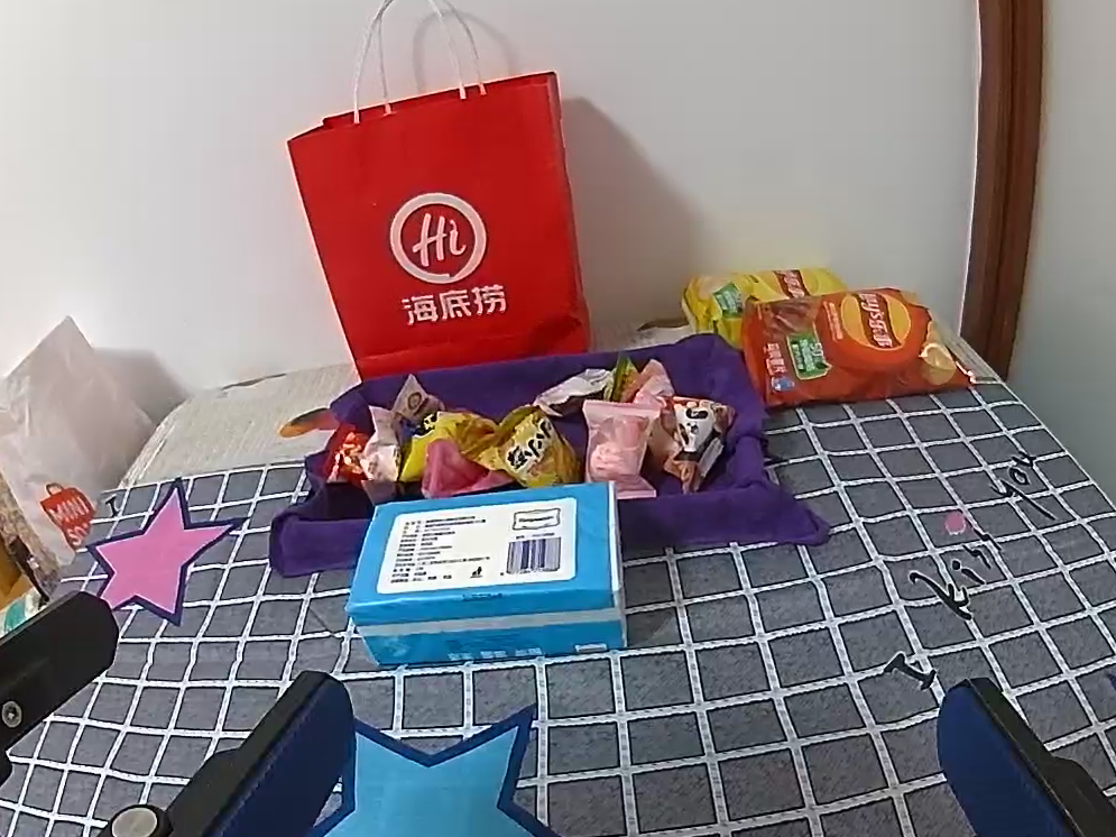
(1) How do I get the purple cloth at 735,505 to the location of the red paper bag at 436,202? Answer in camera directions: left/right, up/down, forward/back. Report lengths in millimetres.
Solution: 229 to the left / 246 up / 84 forward
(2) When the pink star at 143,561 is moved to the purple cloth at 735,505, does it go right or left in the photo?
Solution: right
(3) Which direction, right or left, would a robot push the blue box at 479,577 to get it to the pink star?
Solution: left
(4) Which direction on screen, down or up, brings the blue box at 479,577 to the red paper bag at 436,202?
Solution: up
